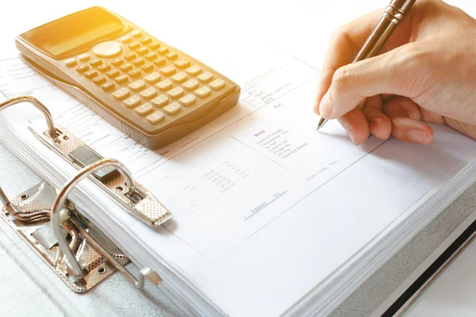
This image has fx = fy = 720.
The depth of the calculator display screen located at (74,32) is 57.8 centimetres.
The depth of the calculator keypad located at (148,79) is 53.0 centimetres.
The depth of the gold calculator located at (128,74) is 53.7 centimetres.
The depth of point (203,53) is 59.5 centimetres.
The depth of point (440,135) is 51.8 centimetres.
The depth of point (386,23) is 50.4 centimetres.
